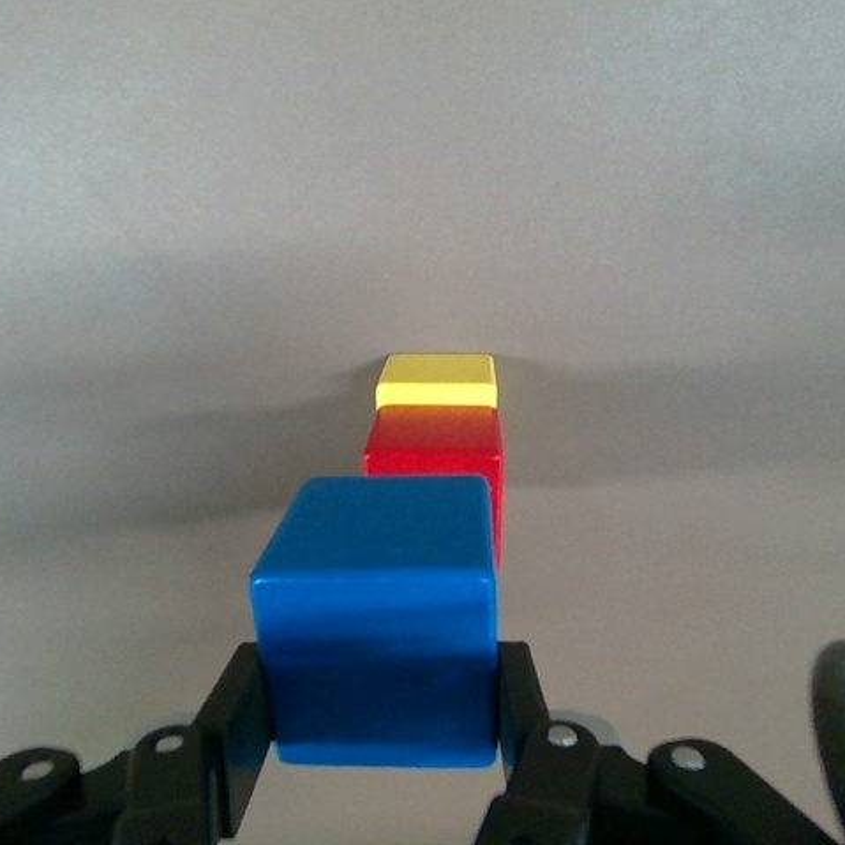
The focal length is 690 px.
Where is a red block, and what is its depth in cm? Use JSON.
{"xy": [413, 440], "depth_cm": 25.3}
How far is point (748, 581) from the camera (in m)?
0.357
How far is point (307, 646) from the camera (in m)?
0.139
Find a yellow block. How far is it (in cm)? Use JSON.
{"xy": [413, 378], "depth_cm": 28.9}
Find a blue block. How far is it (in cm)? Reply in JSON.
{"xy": [374, 590], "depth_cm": 13.5}
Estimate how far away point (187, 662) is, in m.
0.399
